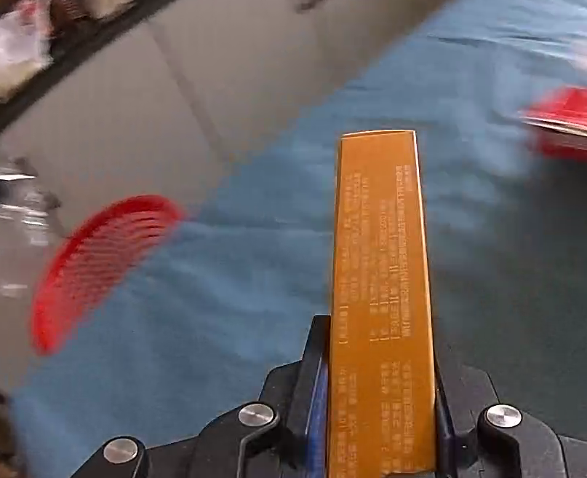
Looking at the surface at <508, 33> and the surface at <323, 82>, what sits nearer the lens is the surface at <508, 33>.
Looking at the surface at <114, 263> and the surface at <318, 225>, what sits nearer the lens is the surface at <318, 225>.
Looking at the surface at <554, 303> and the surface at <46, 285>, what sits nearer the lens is the surface at <554, 303>.
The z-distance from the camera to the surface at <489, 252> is 210 mm.
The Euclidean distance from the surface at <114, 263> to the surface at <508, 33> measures 500 mm.
